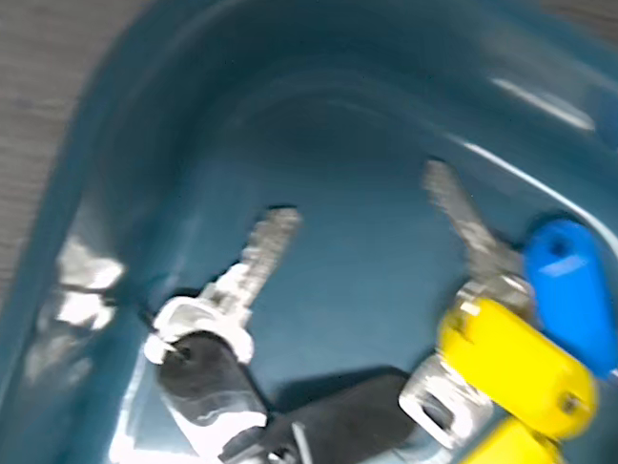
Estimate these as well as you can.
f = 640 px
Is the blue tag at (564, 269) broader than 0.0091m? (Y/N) Y.
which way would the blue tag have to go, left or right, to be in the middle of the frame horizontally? Left.
